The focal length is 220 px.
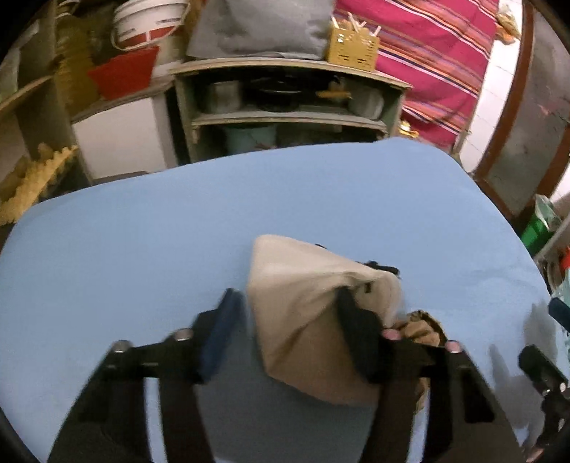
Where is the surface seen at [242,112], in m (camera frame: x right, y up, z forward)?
(-0.148, 0.412, 0.682)

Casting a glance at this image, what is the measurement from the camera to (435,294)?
130mm

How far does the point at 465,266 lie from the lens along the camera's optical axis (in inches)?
5.75

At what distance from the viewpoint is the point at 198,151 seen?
2.329ft

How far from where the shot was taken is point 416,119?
1.066 m

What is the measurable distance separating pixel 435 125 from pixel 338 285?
1.564 meters

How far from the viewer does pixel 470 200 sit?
8.26 inches

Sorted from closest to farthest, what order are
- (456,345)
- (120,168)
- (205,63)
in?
(456,345) < (205,63) < (120,168)

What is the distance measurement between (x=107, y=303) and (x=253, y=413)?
11.4 cm

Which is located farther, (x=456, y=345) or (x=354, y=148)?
(x=354, y=148)

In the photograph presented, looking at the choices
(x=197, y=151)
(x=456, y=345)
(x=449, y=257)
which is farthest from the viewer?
(x=197, y=151)

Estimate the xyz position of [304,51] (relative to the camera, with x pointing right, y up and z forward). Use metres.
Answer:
(0.061, 0.577, 0.542)

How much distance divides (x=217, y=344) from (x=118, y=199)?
0.562 feet

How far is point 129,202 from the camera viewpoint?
0.163 metres

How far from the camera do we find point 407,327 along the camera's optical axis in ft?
0.282

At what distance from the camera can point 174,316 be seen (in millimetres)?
112

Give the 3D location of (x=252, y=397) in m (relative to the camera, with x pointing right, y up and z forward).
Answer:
(-0.016, -0.083, 0.088)

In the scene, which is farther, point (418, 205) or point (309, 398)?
point (418, 205)

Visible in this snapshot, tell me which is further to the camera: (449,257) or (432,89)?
(432,89)

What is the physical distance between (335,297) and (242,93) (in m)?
0.780

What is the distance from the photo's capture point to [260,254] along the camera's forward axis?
0.417ft

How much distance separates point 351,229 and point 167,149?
0.654 m

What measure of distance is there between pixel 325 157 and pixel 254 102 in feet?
2.051
